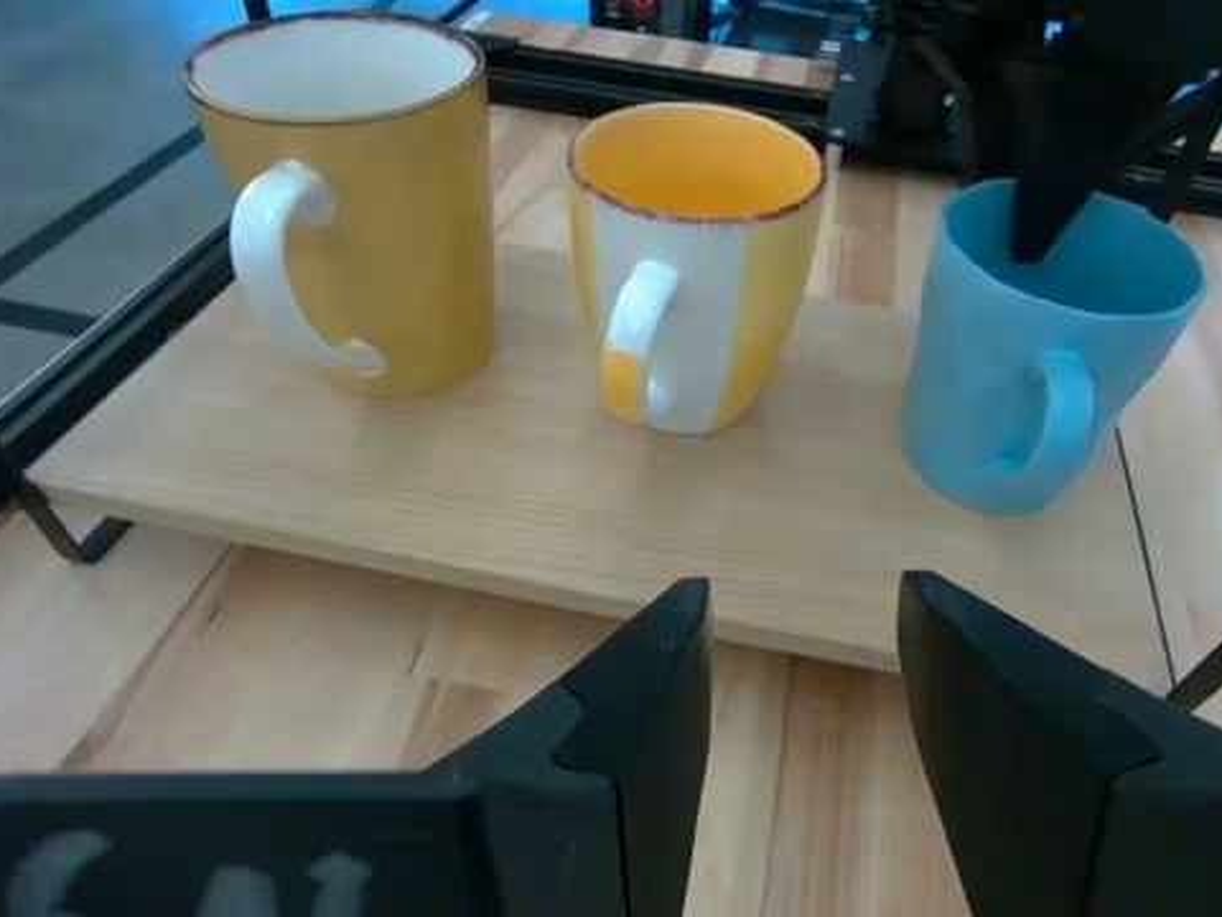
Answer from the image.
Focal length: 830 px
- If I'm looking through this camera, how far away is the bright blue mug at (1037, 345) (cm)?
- About 26.3 cm
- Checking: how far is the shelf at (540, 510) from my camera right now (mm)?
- About 303 mm
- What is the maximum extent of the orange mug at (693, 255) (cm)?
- About 12.2 cm
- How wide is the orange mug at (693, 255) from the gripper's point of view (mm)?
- About 79 mm
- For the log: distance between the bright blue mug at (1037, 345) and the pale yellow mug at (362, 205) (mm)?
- About 220 mm
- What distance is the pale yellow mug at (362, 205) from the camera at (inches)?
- About 10.3 in
